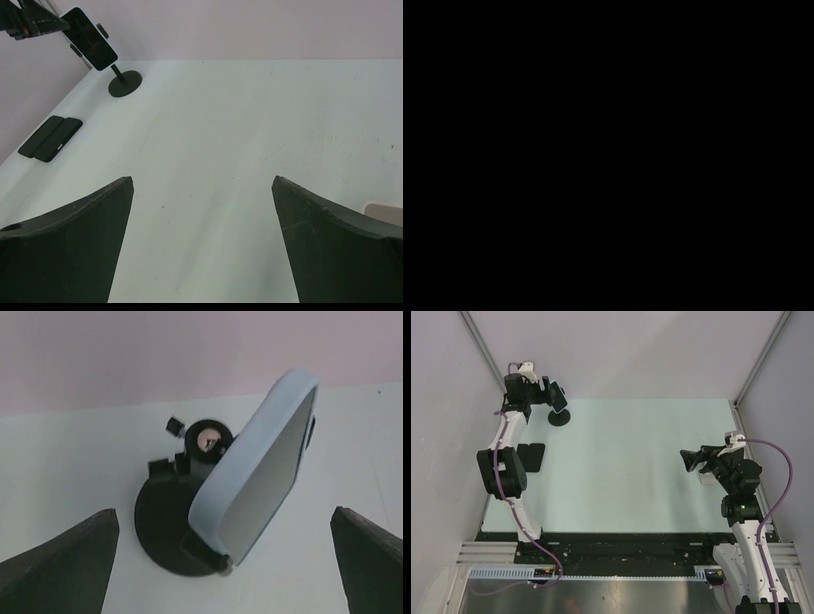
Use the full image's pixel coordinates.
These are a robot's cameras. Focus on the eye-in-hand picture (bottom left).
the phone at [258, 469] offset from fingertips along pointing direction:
0.4 inches
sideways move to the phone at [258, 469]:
0.5 inches to the right
